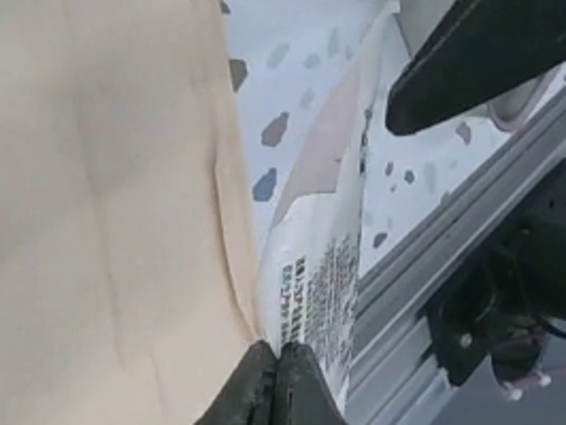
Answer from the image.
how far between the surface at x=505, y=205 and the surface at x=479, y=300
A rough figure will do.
about 0.07 m
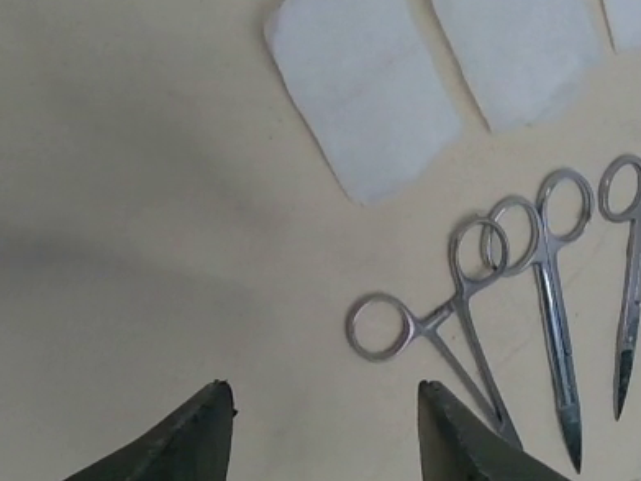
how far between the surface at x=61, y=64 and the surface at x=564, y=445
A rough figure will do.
about 0.26 m
